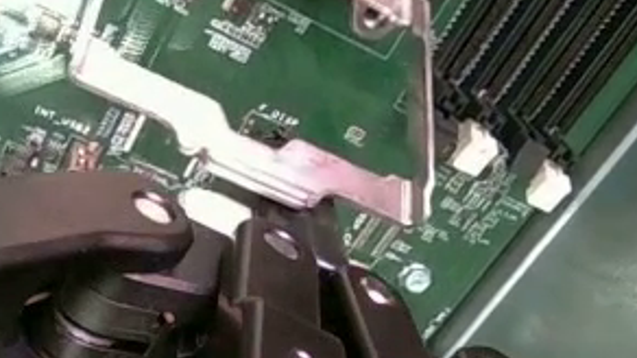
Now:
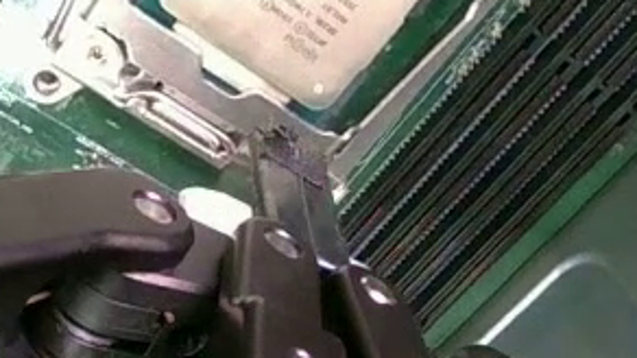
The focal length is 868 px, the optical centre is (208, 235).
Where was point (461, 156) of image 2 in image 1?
out of view
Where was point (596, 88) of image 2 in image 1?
out of view
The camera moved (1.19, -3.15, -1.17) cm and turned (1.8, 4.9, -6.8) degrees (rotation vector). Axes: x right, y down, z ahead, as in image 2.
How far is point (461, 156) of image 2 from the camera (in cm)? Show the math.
Match in image 1: out of view, so can't triangulate
Depth ≈ 19.1 cm
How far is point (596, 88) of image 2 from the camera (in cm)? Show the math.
Match in image 1: out of view, so can't triangulate
Depth ≈ 18.4 cm
